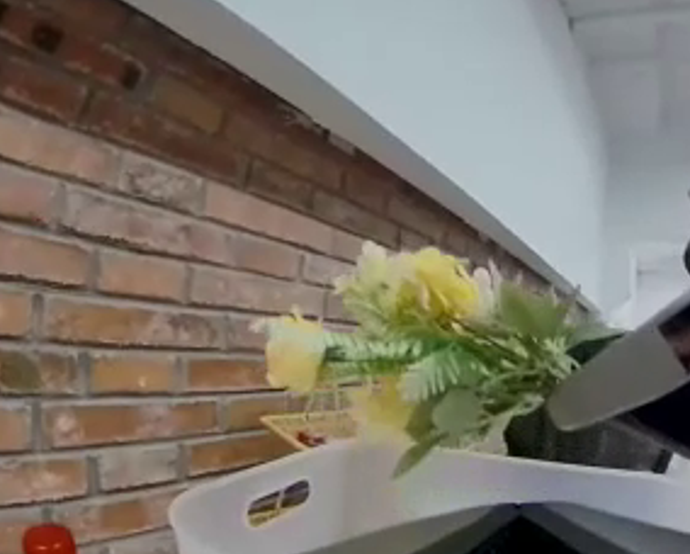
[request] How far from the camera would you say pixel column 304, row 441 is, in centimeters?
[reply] 50.5 cm.
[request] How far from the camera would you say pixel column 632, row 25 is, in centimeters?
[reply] 148.0 cm.
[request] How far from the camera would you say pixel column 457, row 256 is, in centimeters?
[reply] 99.4 cm.
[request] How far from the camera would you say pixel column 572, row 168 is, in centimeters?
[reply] 146.4 cm.
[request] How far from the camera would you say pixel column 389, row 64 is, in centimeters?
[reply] 57.0 cm.
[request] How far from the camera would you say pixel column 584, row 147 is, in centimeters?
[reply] 166.7 cm.
